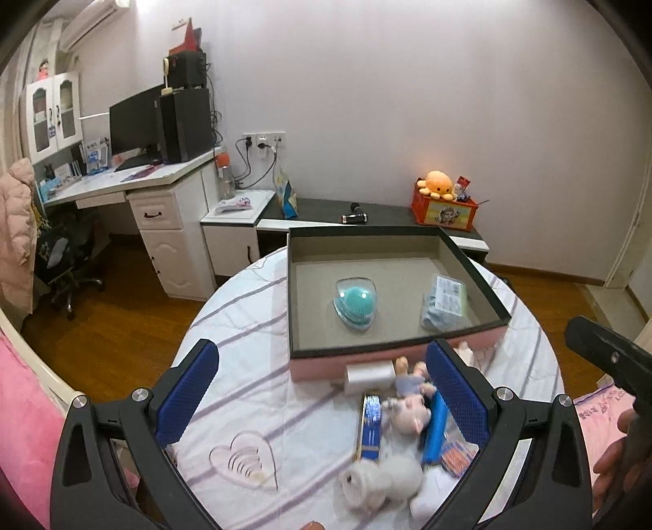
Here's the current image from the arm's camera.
Not the pixel distance, the real one: how far is the striped tablecloth at (x=261, y=391) from the surface at (x=495, y=115)? Answer in cm. Digits only. 159.7
If I'm looking through this camera, how far away is the striped tablecloth at (x=261, y=391)? Answer in cm. Digits only. 24.0
What's the 3D distance the surface at (x=252, y=397) to the surface at (x=385, y=65)? Answer in cm. Digits only. 138.8
Which of the surface at (x=498, y=313) and the surface at (x=495, y=115) is the camera farther from? surface at (x=495, y=115)
Quick one: depth of the surface at (x=288, y=294)? Answer in cm. Digits only. 29.0
is the surface at (x=252, y=397) more distant from the lens than the surface at (x=251, y=168) Nope.
